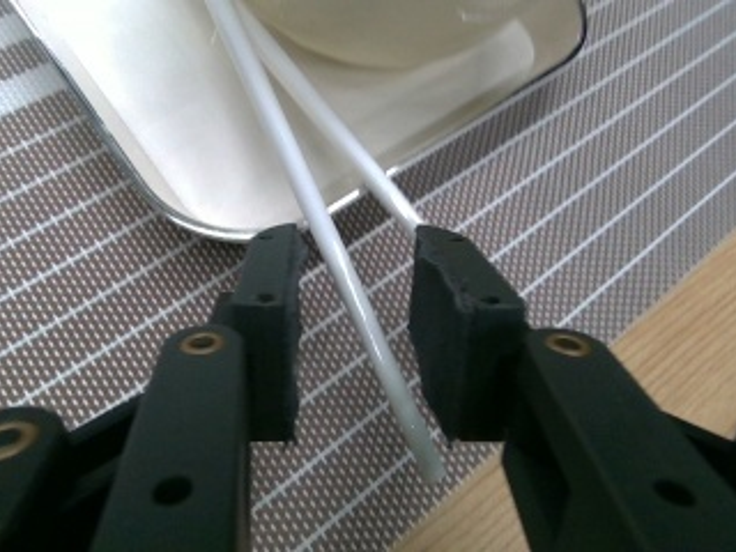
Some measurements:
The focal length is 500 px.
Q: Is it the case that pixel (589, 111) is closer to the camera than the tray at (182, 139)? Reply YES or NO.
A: NO.
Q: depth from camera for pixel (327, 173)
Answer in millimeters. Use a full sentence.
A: In camera coordinates, pixel (327, 173) has a depth of 142 mm.
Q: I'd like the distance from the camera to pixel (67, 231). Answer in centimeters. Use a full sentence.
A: From the viewpoint of this photo, pixel (67, 231) is 12.3 cm away.
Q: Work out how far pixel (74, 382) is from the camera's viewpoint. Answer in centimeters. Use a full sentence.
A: Pixel (74, 382) is at a depth of 11.1 cm.
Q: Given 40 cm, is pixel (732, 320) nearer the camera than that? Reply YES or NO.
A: YES.
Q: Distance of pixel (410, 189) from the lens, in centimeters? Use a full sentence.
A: Pixel (410, 189) has a depth from the camera of 14.8 cm.
